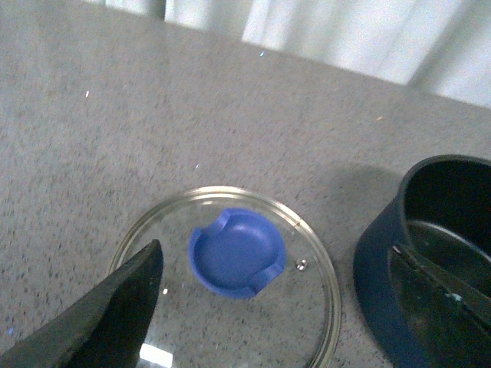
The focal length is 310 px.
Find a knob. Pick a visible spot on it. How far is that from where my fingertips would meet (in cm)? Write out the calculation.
Where the fingertips would meet: pixel (271, 252), depth: about 10.2 cm
Knob: pixel (238, 251), depth: about 18.9 cm
Ahead = object depth - fingertip depth = 18.9 - 10.2 = 8.7 cm
Right of the fingertips: about -1.3 cm
Down from the fingertips: about 1.8 cm
Total distance = sqrt(ahead^2 + right^2 + down^2) = sqrt(8.7^2 + (-1.3)^2 + 1.8^2) = 9.0 cm
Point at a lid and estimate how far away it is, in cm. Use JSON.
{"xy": [231, 307], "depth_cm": 21.4}
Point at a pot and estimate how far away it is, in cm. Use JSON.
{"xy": [433, 254], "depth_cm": 27.9}
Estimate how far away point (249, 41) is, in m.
0.497
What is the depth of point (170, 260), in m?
0.228
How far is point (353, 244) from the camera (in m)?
0.271
